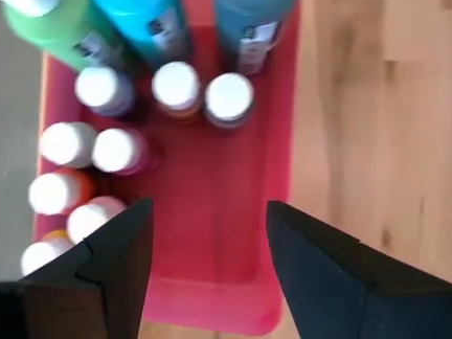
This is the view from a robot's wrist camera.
Question: Tell me how the hand must move, in its own frame, to be at the green bottle seen at (49, 15). In centimeters, please. Positive means left and up and forward.
Answer: [+8.0, +6.4, +9.9]

Question: In the image from the wrist camera, what shift lines the gripper up on the teal bottle seen at (257, 8), in centimeters? Positive means left and up.
Answer: [-2.9, +6.6]

Question: how much do we translate the arm in the plane perpendicular to the gripper's axis to target the light-blue bottle seen at (137, 8)
In centimeters, please. Use signs: + is left and up.
Answer: [+3.3, +6.7]

Question: What forward distance along the approach axis separates the fingertips from the light-blue bottle seen at (137, 8), in centimeters?
Answer: 10.2

